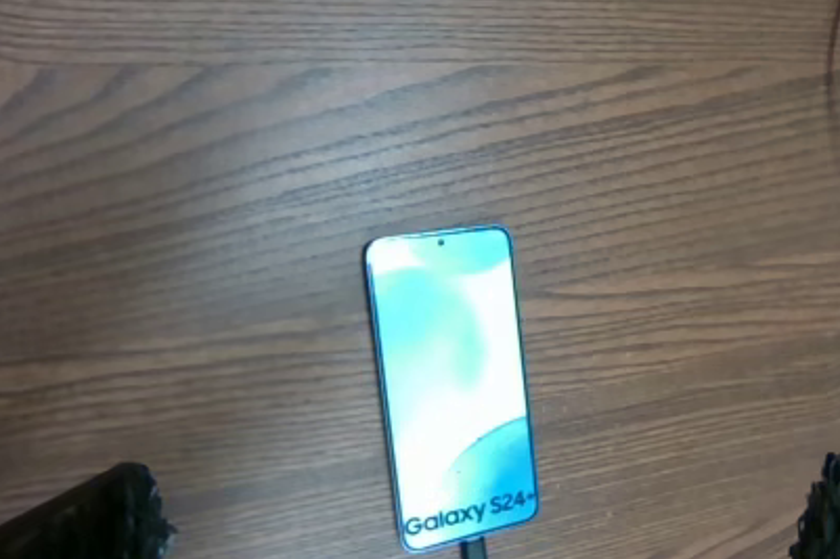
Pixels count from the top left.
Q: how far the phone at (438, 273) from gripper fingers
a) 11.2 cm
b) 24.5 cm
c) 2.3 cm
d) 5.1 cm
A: b
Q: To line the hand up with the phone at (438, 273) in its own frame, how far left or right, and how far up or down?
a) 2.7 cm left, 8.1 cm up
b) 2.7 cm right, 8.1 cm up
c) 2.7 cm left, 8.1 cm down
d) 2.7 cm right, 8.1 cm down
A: c
